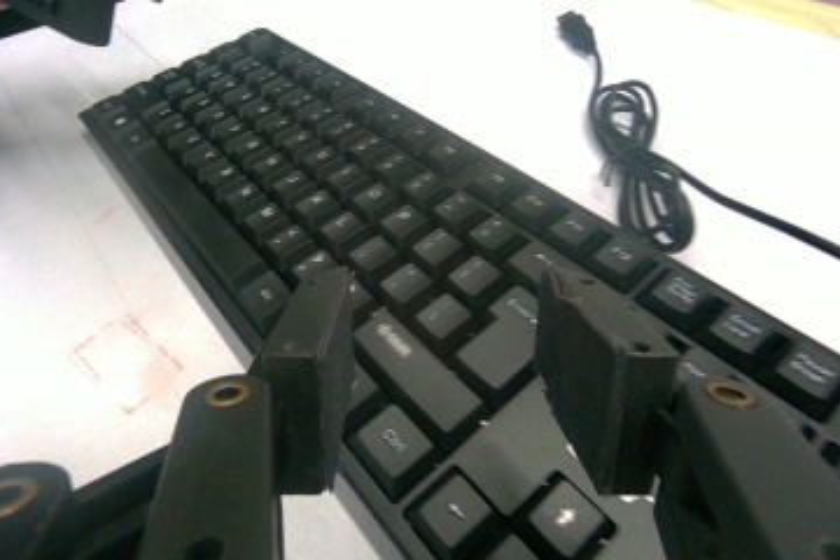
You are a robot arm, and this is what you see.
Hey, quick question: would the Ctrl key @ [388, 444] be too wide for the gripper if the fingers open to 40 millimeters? No.
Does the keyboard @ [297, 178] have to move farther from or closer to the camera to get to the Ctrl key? Closer.
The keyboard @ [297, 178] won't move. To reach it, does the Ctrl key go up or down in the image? Up.
